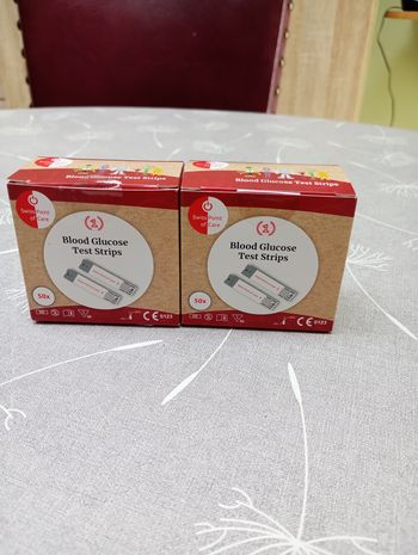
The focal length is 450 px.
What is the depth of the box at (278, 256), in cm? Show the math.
Endpoints: (180, 244), (349, 244)
Actual span ~ 7.7 cm
Span in the image = 349 - 180 = 169 px
Depth = focal length * actual span / span in the image = 450 * 7.7 / 169 = 20.5 cm
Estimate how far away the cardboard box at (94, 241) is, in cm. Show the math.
Endpoints: (16, 240), (179, 240)
Actual span ~ 7.6 cm
Span in the image = 179 - 16 = 163 px
Depth = focal length * actual span / span in the image = 450 * 7.6 / 163 = 21.0 cm
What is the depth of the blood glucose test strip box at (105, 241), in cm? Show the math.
Endpoints: (16, 241), (180, 241)
Actual span ~ 7.6 cm
Span in the image = 180 - 16 = 164 px
Depth = focal length * actual span / span in the image = 450 * 7.6 / 164 = 20.9 cm
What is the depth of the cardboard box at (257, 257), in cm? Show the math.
Endpoints: (180, 244), (349, 244)
Actual span ~ 7.7 cm
Span in the image = 349 - 180 = 169 px
Depth = focal length * actual span / span in the image = 450 * 7.7 / 169 = 20.5 cm
